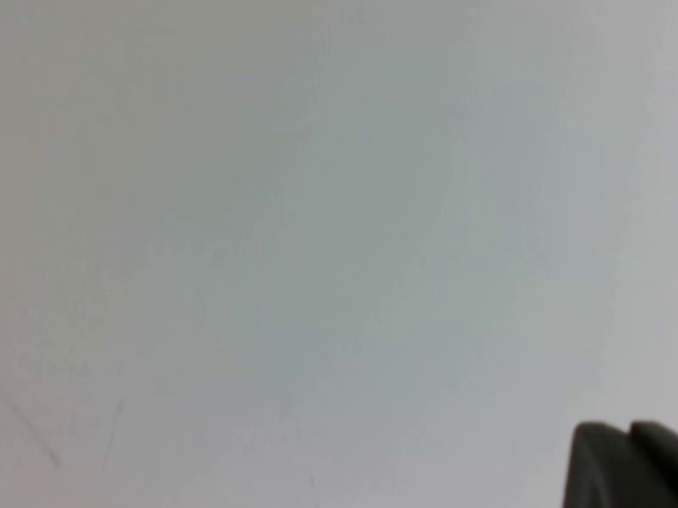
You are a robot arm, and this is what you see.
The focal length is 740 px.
Q1. depth from camera for the spot at pixel <70, 264>
A1. It's about 555 millimeters away.

Q2. What is the distance between the spot at pixel <183, 65> and the spot at pixel <622, 6>, measured point to point?
A2. approx 329 millimeters

Q3. Give the depth of the spot at pixel <645, 379> relative to the camera.
A3. 580 millimeters.

Q4. Find the depth of the spot at pixel <183, 65>.
A4. Estimated at 549 millimeters.

Q5. Depth to the spot at pixel <622, 6>, please.
A5. 567 millimeters, roughly.

Q6. What is the direct line distance between the spot at pixel <185, 355> and the spot at pixel <341, 359>?
A6. Just about 121 millimeters.

Q7. Camera distance of the spot at pixel <341, 359>?
A7. Its depth is about 575 millimeters.

